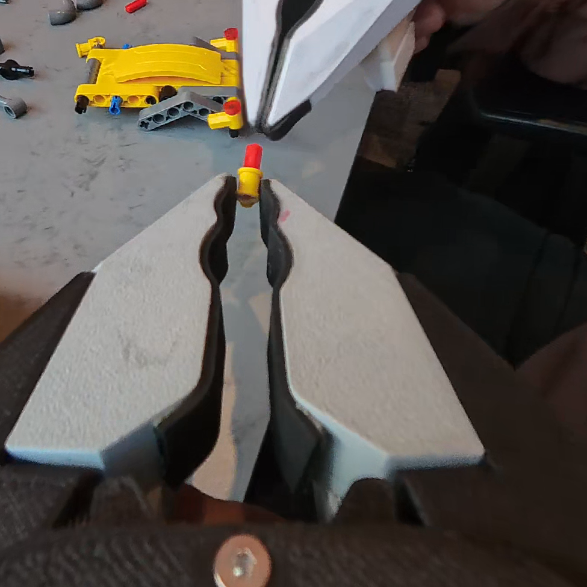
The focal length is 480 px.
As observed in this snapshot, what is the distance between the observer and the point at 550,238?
0.351m

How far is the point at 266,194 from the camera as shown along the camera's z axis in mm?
120

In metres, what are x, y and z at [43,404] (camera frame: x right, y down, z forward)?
(-0.037, 0.016, 0.070)

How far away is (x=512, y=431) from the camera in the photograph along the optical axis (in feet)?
0.241

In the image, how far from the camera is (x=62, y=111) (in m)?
0.221

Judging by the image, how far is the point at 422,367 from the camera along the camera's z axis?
8.1 centimetres

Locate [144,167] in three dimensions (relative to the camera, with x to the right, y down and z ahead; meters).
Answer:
(-0.069, -0.060, 0.212)

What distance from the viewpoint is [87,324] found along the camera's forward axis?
0.269ft

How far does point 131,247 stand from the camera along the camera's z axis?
0.324 feet

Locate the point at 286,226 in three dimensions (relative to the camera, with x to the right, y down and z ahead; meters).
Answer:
(-0.002, -0.016, 0.108)

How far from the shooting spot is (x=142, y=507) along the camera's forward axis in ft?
0.198

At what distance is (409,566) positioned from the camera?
56 millimetres
